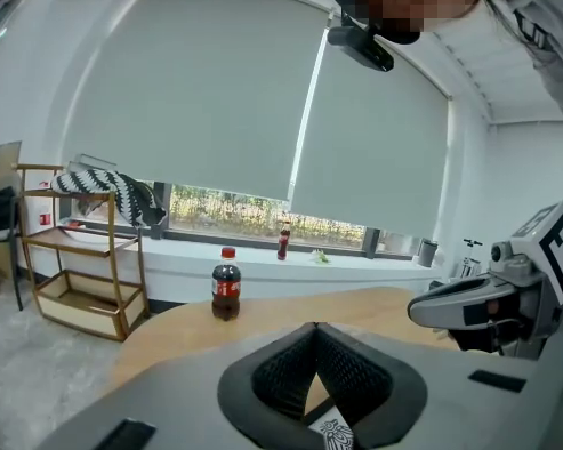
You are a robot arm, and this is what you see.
Looking at this photo, what's the depth of the cola bottle seen at [227, 284]?
[A] 0.2 meters [B] 0.3 meters
Answer:
B
Does the surface at [223, 329] fall at a range of less than 0.8 meters from the camera?
[A] Yes [B] No
Answer:
A
For this image, determine the depth of the surface at [191, 199].
[A] 0.6 meters [B] 1.2 meters [C] 0.3 meters
Answer:
B
closest to cam between the surface at [458, 179] and the surface at [171, 182]?
[A] the surface at [171, 182] [B] the surface at [458, 179]
Answer:
A
